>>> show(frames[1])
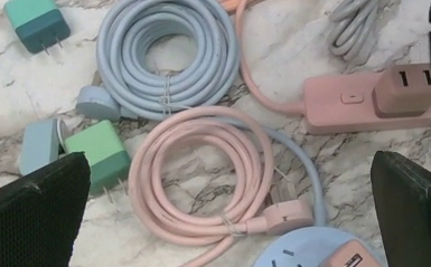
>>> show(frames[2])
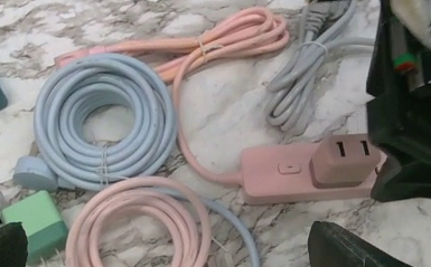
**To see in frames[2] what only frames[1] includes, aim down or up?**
down

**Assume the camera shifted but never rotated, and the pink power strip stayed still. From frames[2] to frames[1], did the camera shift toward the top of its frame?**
no

